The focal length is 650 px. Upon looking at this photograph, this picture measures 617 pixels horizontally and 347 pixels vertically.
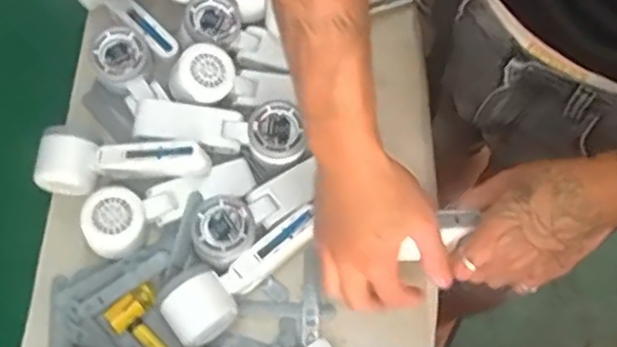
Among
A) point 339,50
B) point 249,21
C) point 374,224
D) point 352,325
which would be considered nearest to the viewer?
point 339,50

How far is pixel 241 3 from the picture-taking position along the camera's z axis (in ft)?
2.236

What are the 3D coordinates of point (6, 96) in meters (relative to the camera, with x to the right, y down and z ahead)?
(-0.319, -0.081, 0.686)

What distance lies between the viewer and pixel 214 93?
2.104 ft

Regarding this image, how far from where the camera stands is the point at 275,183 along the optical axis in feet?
2.065

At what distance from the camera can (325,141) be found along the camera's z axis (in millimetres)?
488

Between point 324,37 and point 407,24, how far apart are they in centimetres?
29.2

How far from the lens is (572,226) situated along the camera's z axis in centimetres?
49.4

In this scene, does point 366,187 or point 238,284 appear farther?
point 238,284

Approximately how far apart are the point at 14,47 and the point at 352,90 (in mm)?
428

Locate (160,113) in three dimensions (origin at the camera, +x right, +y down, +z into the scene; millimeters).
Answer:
(-142, -58, 628)

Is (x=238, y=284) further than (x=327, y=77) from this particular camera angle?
Yes

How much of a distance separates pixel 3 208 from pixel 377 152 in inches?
16.53

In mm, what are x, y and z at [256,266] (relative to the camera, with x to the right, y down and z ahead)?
(-47, 84, 589)

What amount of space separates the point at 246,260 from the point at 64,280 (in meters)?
0.185

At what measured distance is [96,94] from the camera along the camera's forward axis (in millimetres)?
692

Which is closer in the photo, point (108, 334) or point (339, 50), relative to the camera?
point (339, 50)

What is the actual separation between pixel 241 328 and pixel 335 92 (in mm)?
261

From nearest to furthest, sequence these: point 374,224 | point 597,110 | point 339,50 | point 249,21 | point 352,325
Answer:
point 339,50
point 374,224
point 597,110
point 352,325
point 249,21

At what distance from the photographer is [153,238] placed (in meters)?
0.630

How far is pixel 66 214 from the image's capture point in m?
0.641

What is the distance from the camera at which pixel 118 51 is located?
649mm

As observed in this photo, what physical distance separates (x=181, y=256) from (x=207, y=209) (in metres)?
0.057
